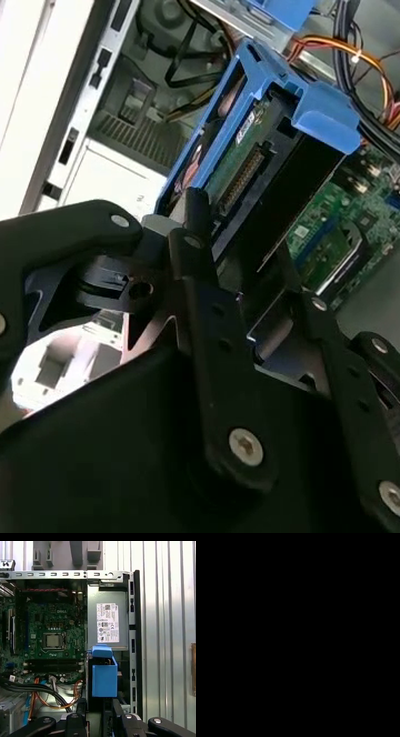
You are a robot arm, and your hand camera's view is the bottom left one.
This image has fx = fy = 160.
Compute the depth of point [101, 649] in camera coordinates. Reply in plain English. The distance between the lens and point [101, 649] is 13.4 centimetres.
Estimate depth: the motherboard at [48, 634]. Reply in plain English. The motherboard at [48, 634] is at a depth of 44.2 centimetres.
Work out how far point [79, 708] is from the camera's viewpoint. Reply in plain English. The camera is separated from point [79, 708] by 12.7 centimetres.
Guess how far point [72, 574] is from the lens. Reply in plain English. From the viewpoint of this photo, point [72, 574] is 30.4 centimetres away.
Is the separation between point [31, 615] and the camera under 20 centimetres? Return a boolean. false
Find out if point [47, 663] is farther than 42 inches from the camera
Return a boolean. false
